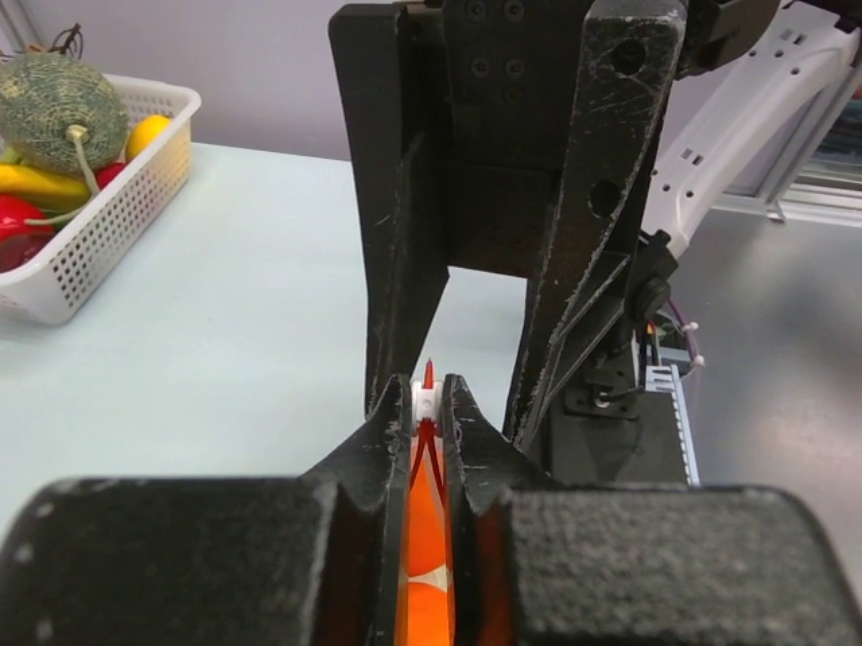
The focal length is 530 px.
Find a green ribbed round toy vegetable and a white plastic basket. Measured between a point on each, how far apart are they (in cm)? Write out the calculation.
Green ribbed round toy vegetable: pixel (61, 108), depth ≈ 52.7 cm
White plastic basket: pixel (46, 290), depth ≈ 48.4 cm
Offset across the image ≈ 18.8 cm
Depth offset = 52.7 − 48.4 = 4.3 cm
Distance = √(offset across the image² + depth offset²) = √(18.8² + 4.3²) = 19.3 cm
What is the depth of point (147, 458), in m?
0.443
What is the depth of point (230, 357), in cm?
51.4
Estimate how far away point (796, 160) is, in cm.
66.2
